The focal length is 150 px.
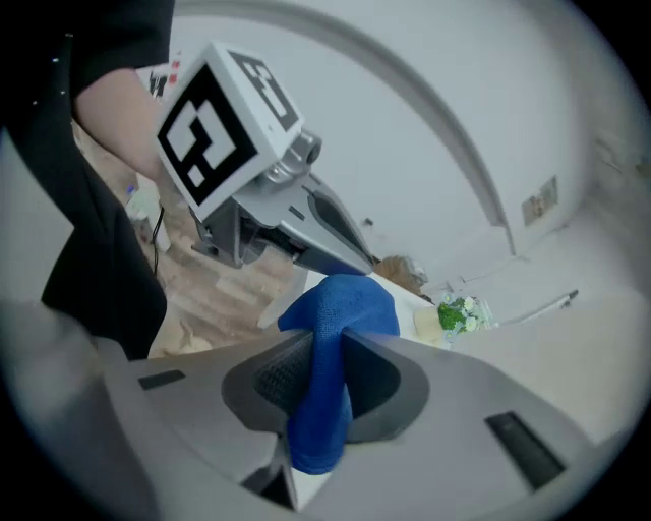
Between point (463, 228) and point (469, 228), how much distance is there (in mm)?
78

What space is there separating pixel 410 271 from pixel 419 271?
20.9 cm

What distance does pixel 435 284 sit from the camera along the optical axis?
81.11 inches

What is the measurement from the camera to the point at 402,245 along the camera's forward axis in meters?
1.718

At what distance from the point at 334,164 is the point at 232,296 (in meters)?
1.356

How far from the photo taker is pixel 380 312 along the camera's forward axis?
0.358 ft

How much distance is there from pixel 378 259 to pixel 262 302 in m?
1.479

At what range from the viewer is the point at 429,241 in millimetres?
1589

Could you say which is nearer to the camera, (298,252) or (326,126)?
(298,252)

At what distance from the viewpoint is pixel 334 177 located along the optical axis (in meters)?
1.329

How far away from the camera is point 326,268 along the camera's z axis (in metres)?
0.132

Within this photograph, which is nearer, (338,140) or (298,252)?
(298,252)

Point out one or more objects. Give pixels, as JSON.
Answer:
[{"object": "cloth", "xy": [341, 315]}]

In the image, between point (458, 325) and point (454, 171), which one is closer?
point (458, 325)

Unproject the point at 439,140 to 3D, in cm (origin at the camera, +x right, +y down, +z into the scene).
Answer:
(86.6, -89.7, 88.0)

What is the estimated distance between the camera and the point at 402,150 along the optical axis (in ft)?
3.355

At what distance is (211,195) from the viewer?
82 mm

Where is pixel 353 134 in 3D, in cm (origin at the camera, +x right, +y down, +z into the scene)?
(19.2, -95.5, 102.7)
